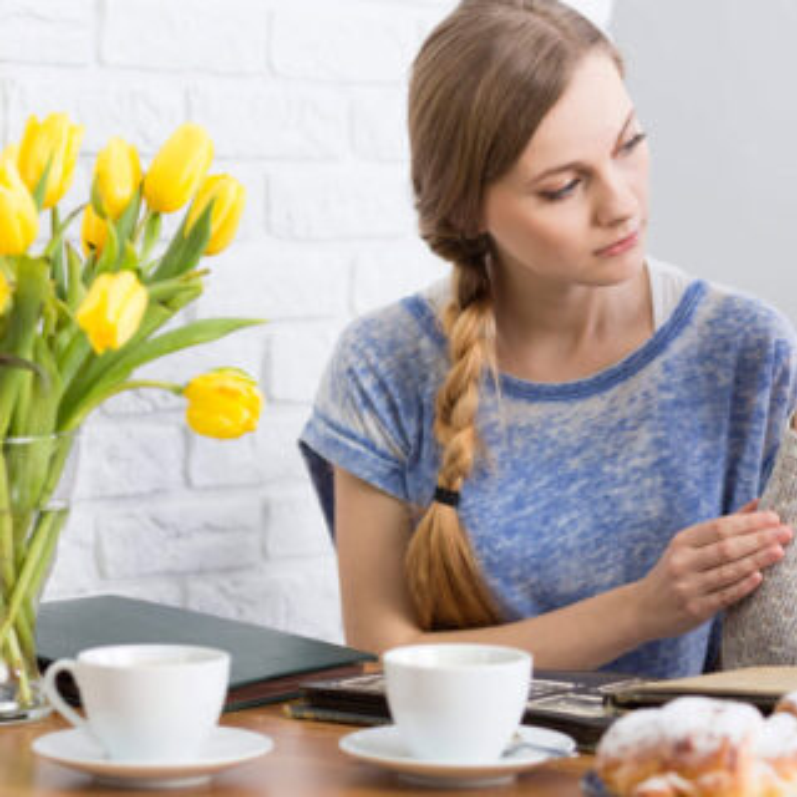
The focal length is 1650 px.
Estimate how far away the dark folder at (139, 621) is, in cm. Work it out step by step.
Opposite edges: (48, 601), (359, 667)
Physical span ≈ 28.4 cm
Span in pixels = √((359 − 48)² + (667 − 601)²) = 318 px
Distance from the camera = focal length × physical span ÷ span in pixels = 1650 × 28.4 ÷ 318 = 147.4 cm
